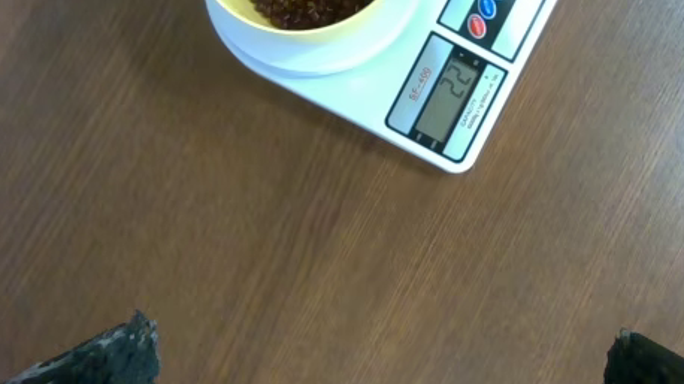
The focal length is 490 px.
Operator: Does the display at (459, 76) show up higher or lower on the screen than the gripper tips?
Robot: higher
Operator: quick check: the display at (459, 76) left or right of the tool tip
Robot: right
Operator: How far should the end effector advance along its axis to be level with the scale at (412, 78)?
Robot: 0.234m
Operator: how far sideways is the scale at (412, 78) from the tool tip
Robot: 0.015m right
